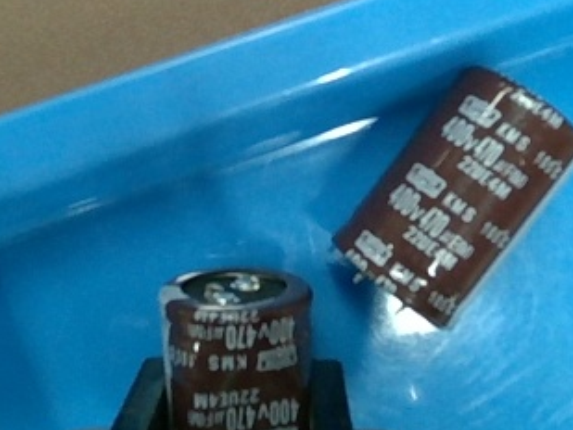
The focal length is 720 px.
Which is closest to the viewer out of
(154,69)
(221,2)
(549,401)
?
(154,69)

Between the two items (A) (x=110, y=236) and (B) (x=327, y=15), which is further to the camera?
(A) (x=110, y=236)

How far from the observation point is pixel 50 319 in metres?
0.16

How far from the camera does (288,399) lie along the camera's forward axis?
13.4 centimetres

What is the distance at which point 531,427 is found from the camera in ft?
0.57

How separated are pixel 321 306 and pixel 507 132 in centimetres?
5.8

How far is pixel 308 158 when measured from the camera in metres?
0.16

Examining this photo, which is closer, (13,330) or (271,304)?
(271,304)

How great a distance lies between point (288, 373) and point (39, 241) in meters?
0.06

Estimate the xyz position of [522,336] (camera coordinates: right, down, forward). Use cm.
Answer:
(5.5, 2.8, 17.0)

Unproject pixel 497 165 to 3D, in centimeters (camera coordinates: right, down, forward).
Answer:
(3.9, -0.9, 13.2)

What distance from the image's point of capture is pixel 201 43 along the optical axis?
6.02 inches

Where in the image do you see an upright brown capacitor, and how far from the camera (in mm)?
(234,416), 131 mm

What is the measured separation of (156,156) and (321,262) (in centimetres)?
4.8

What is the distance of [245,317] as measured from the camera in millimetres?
128

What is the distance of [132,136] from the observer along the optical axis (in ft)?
0.41

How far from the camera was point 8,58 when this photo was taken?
0.15 metres

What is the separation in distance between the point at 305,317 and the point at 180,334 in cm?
2.3
